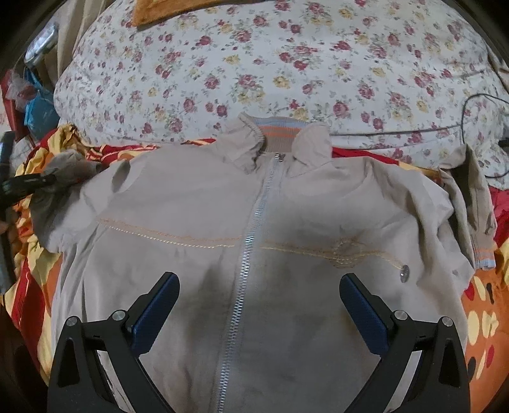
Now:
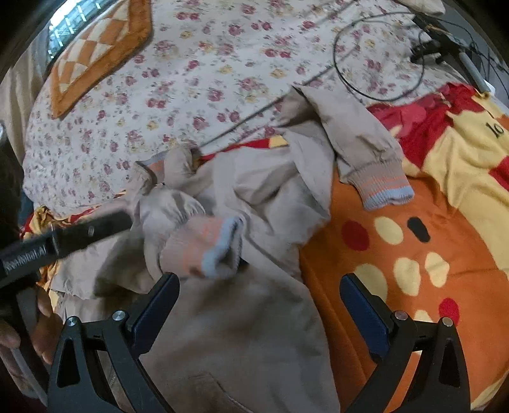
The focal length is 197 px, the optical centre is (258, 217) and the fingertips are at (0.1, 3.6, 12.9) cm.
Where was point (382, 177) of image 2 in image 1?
[486, 248]
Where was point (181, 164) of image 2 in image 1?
[327, 147]
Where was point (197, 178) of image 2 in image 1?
[345, 173]
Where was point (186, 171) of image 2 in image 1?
[331, 158]
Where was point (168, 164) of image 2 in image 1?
[309, 139]
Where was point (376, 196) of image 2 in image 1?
[482, 261]
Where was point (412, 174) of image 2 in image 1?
[494, 250]
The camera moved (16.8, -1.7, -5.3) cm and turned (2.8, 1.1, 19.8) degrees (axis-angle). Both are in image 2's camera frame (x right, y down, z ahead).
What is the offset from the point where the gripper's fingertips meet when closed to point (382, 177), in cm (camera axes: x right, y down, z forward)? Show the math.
In image 1: (486, 248)
Lens distortion: too large to triangulate
Estimated depth ≈ 17.5 cm
Right of the camera ≈ 13.2 cm
Down from the camera ≈ -4.2 cm
Offset = (right, down, depth) − fingertips = (13.2, -4.2, 17.5) − (0.1, 3.6, 12.9) = (13.1, -7.8, 4.6) cm
Would closing now pinch that exact spot? no
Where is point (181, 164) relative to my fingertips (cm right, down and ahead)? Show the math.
In image 1: (327, 147)
Lens distortion: too large to triangulate
Estimated depth ≈ 28.0 cm
Right of the camera ≈ -11.9 cm
Down from the camera ≈ -8.2 cm
Offset = (right, down, depth) − fingertips = (-11.9, -8.2, 28.0) − (0.1, 3.6, 12.9) = (-12.0, -11.8, 15.1) cm
Would closing now pinch that exact spot? no
